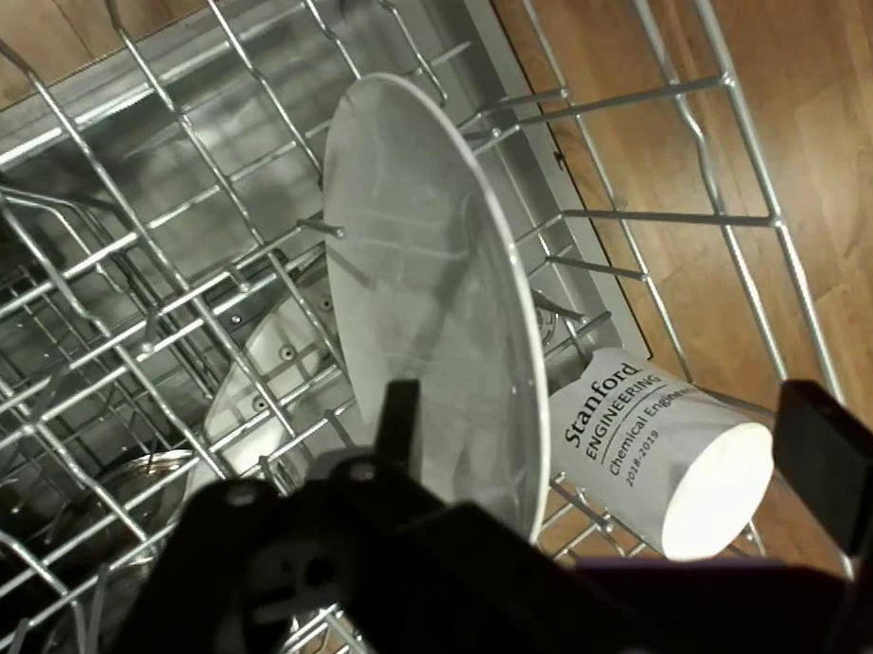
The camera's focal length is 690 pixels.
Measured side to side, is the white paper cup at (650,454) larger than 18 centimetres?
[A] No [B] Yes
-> [A] No
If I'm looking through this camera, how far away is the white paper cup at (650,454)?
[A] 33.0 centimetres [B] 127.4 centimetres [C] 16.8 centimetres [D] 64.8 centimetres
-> [A] 33.0 centimetres
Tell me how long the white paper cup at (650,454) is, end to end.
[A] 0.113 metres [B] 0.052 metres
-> [A] 0.113 metres
